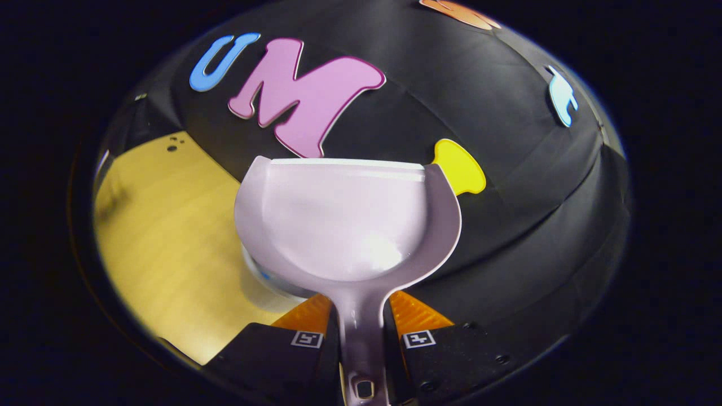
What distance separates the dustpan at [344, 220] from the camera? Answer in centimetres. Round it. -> 17 centimetres
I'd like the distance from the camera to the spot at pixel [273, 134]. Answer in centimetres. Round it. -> 38 centimetres
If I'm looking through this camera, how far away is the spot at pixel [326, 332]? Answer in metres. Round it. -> 0.07 metres
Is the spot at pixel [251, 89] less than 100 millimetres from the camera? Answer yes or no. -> no
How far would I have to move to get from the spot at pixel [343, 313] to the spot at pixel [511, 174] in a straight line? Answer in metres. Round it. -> 0.45 metres
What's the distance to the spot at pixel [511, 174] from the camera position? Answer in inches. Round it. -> 12 inches
